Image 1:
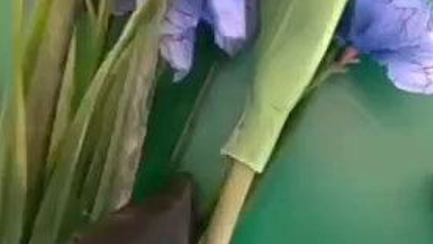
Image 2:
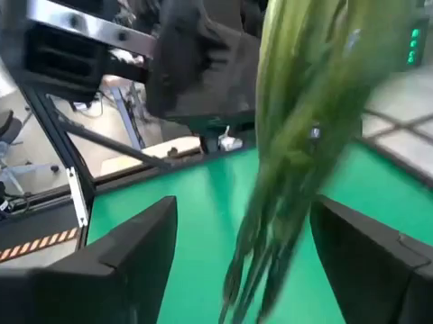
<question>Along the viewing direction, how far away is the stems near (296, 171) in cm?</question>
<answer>9.6</answer>
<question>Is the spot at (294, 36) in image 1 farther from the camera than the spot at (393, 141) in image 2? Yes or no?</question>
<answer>No</answer>
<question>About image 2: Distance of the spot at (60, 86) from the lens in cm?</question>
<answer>13.9</answer>
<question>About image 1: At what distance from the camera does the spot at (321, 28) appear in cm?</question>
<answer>10.1</answer>
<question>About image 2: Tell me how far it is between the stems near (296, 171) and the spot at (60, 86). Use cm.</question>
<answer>11.7</answer>
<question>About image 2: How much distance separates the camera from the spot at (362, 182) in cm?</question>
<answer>64.7</answer>
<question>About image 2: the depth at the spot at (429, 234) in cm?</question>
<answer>50.6</answer>
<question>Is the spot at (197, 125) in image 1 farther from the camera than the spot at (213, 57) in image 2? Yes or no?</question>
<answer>No</answer>
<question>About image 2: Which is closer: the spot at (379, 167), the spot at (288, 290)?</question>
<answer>spot at (288, 290)</answer>
